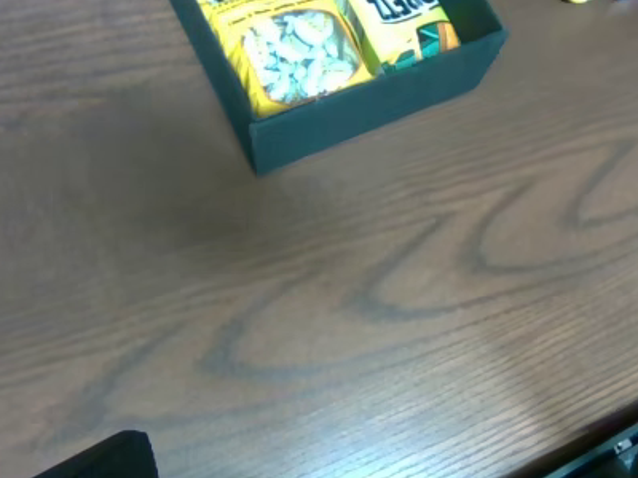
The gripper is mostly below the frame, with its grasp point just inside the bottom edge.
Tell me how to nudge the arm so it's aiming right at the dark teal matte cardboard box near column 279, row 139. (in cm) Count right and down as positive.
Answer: -7.4, -0.1
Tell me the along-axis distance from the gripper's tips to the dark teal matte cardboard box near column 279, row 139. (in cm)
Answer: 29.3
